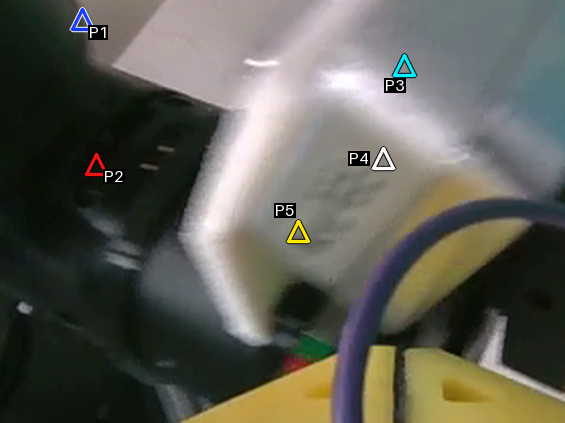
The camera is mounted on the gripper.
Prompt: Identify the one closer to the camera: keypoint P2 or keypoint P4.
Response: keypoint P4

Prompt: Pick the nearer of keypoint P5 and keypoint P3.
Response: keypoint P3

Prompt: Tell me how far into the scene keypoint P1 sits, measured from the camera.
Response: 6.0 inches

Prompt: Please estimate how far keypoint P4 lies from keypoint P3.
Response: 0.5 inches

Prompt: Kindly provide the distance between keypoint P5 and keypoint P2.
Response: 2.7 inches

